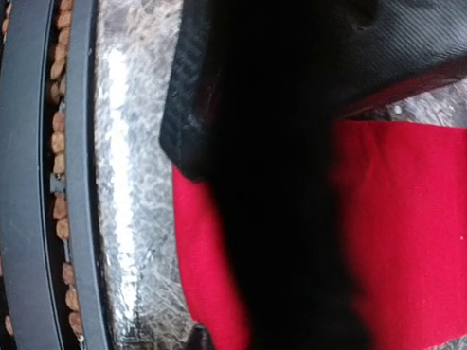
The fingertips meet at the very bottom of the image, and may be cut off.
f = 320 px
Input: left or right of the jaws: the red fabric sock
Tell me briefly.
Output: I'd say right.
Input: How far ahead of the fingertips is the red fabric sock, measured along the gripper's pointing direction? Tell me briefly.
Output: I'd say 37 mm.
